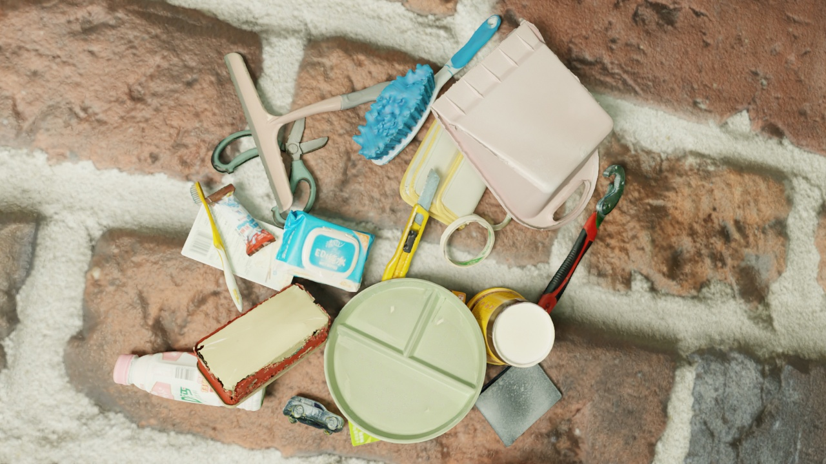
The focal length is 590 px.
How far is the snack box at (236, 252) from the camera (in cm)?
84.7
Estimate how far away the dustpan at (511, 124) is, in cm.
90.3
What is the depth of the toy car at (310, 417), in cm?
85.3
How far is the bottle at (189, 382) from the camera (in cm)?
81.3
